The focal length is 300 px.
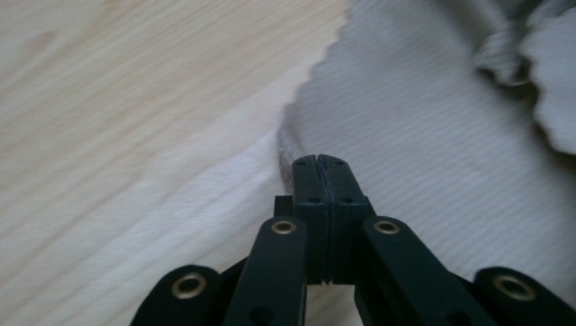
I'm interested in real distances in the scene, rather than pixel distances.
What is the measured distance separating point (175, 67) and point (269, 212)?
0.270 ft

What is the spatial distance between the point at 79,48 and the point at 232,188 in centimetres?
10.7

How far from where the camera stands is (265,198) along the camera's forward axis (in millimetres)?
114

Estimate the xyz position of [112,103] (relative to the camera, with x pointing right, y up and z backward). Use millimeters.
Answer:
(-79, 27, -131)

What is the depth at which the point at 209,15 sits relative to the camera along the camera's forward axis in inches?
5.86

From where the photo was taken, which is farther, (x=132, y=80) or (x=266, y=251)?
(x=132, y=80)

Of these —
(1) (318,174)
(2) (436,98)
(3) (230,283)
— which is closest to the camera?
(3) (230,283)

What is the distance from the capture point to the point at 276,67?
136mm

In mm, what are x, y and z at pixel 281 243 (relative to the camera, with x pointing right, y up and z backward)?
(-1, -18, -65)

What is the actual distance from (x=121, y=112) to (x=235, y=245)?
0.078 meters

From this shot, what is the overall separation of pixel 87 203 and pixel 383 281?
113 mm

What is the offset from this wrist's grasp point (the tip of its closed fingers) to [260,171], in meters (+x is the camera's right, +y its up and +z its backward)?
(-0.021, 0.004, -0.004)

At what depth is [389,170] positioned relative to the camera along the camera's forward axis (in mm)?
101

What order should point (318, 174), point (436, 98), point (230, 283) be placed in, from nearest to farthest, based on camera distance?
point (230, 283) → point (318, 174) → point (436, 98)

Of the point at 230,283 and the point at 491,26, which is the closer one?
the point at 230,283

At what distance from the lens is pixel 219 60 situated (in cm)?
13.8

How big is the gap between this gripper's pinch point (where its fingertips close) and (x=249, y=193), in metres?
0.025

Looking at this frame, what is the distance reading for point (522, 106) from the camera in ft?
0.360

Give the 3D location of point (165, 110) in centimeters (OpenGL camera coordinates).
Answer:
(-5.4, 2.3, -12.9)

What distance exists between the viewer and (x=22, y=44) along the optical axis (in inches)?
5.69

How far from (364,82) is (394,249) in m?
0.078

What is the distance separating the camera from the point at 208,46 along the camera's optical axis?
14.2 cm

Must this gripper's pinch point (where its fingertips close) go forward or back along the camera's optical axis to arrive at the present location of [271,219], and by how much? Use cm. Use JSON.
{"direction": "back", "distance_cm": 4.0}

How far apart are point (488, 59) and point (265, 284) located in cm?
12.7

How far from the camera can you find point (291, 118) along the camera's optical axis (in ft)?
0.399

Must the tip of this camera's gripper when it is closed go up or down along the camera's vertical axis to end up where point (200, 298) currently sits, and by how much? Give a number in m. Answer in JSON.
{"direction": "down", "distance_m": 0.017}

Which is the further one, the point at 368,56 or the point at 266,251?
the point at 368,56
